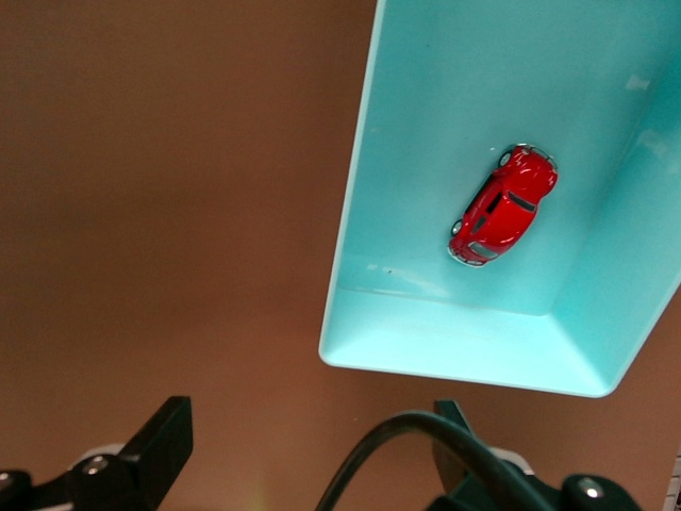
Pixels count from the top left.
**Checking alignment with the blue box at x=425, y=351: does the arm go left or right? Reply in plain English.**
Right, I think.

**Quick check: fingertips to the blue box, along the approach axis, how far? Round it. Reply in plain English.**
Around 7 inches to go.

